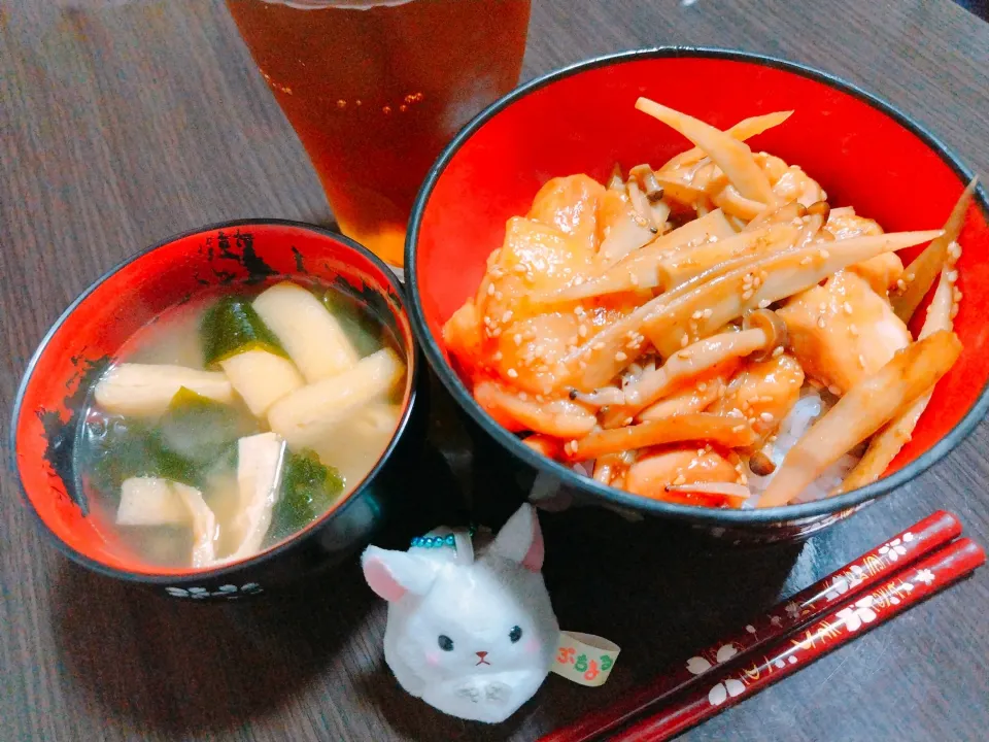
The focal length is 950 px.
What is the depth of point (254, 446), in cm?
26.4
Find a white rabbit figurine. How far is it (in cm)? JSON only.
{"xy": [469, 617], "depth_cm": 22.9}
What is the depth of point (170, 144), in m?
0.37
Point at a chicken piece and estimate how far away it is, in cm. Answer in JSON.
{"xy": [843, 331], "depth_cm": 23.5}
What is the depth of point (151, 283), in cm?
28.1
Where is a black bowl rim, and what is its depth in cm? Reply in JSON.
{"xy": [298, 536], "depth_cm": 22.2}
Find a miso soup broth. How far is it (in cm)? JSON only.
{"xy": [239, 420], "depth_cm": 27.2}
